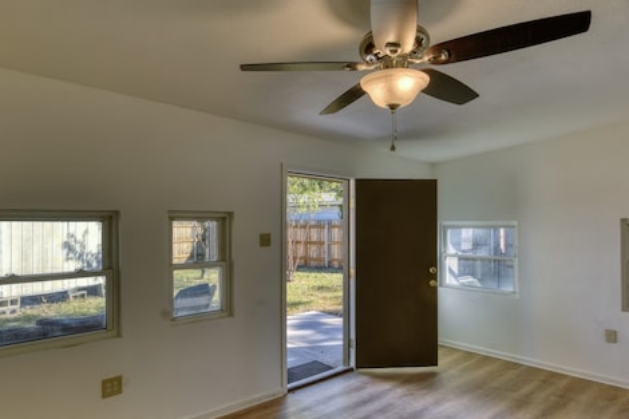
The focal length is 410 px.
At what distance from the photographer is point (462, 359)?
14.5 feet

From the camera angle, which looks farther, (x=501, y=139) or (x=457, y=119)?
(x=501, y=139)

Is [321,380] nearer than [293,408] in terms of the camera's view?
No

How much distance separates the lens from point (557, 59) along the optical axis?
2414 millimetres

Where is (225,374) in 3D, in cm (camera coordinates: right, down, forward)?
(-67, 124, 302)

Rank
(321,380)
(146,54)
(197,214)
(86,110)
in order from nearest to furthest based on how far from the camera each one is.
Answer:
(146,54), (86,110), (197,214), (321,380)

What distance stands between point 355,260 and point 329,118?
152cm

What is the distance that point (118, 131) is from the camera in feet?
8.21

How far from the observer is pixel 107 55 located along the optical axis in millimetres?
2000

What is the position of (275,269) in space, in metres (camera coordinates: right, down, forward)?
(-0.34, 0.50, 3.38)

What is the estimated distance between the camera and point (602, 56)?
7.94ft

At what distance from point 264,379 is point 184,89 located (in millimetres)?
2279

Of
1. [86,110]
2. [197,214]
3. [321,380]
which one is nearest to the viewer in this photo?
[86,110]

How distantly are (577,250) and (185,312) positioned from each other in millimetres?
3603

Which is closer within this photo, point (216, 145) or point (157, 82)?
point (157, 82)

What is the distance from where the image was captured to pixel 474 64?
7.81ft

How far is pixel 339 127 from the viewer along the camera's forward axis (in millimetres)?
3426

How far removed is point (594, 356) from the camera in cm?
391

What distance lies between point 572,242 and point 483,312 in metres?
1.15

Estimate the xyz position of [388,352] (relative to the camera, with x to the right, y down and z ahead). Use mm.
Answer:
(715, 1403, 4041)

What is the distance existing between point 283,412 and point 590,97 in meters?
3.20

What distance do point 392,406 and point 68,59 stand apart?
3185 mm

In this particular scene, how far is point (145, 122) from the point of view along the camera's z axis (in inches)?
103
